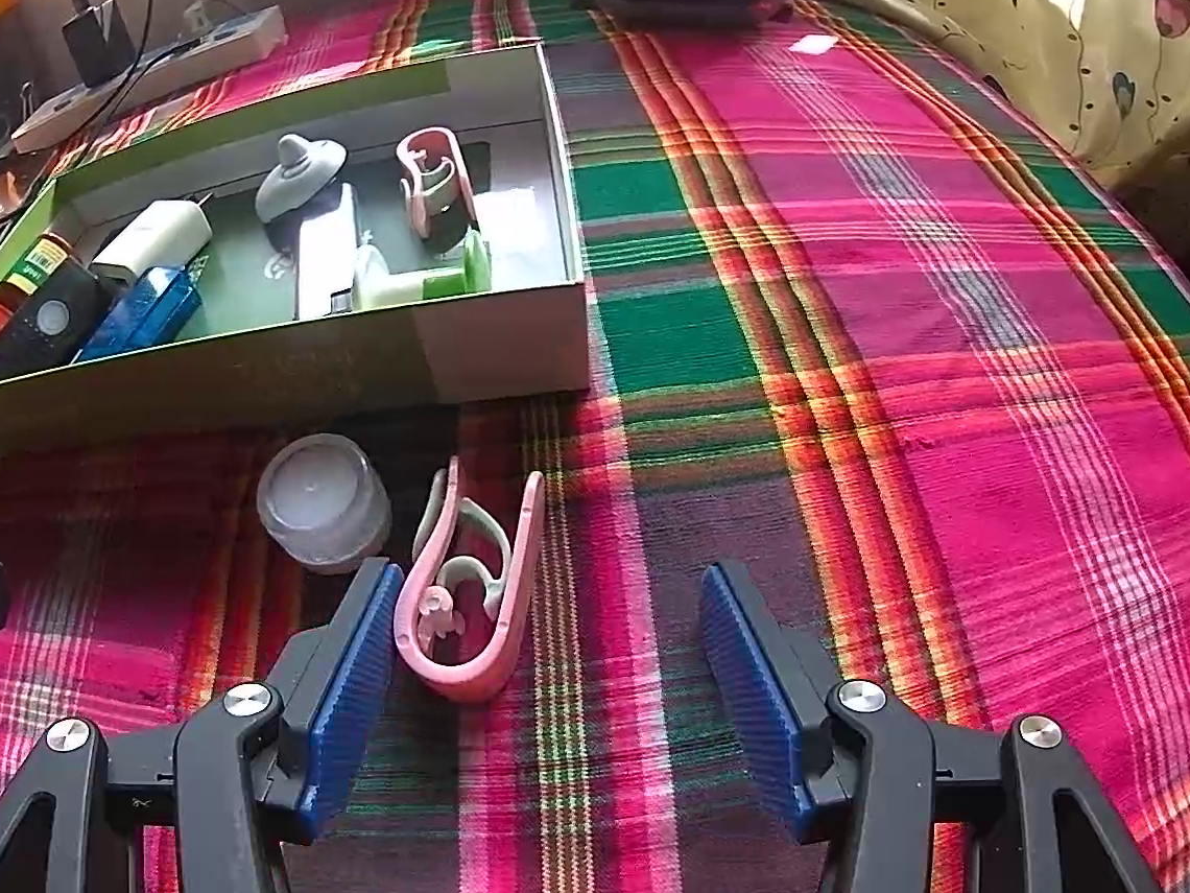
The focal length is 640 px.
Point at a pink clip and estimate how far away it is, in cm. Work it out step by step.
Location: (426, 612)
Edge pixels: (411, 569), (531, 593)
Size in pixels = √((531 - 411)² + (593 - 569)²) = 122 px
Real size ≈ 2.4 cm
Distance from the camera = focal length · real size / size in pixels = 640 · 2.4 / 122 = 12.6 cm
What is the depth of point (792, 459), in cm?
14.0
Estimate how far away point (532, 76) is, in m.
0.227
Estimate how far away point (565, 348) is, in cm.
14.7
